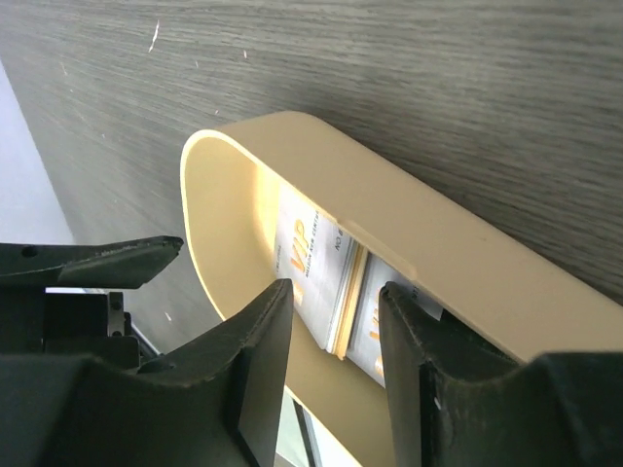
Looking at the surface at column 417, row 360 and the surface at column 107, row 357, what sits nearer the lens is the surface at column 417, row 360.
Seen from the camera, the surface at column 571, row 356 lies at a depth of 3.3 cm.
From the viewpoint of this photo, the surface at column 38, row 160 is 67.7 cm away.
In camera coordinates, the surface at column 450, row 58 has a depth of 11.4 cm.
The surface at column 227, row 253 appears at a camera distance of 19.9 cm.
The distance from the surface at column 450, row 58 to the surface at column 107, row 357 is 24.7 cm.
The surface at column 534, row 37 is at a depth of 9.6 cm.
